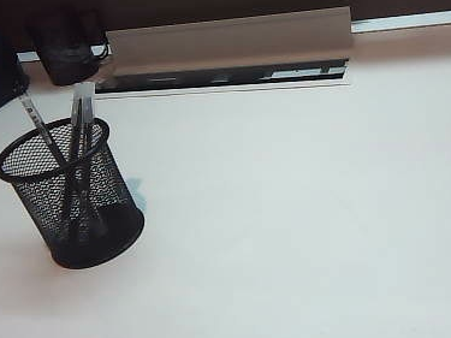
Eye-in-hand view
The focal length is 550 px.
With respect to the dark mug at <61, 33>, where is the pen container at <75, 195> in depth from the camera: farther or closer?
closer
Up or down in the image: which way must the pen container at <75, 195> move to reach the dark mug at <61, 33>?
up
